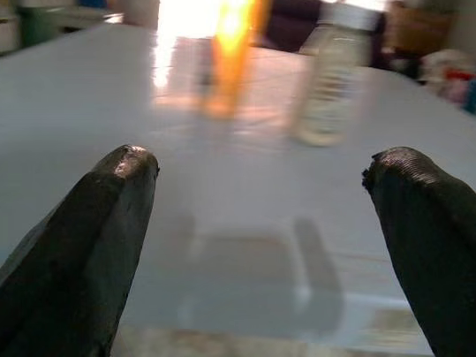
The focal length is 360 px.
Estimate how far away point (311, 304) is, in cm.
18.1
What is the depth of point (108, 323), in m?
0.068
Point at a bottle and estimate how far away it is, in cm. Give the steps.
Location: (325, 105)
Edges: (311, 144), (358, 7)
Apparent span = √((358 - 311)² + (144 - 7)²) = 145 px
Physical span ≈ 12.9 cm
Distance from the camera = focal length · physical span / apparent span = 360 · 12.9 / 145 = 32.0 cm
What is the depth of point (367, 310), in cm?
18.5
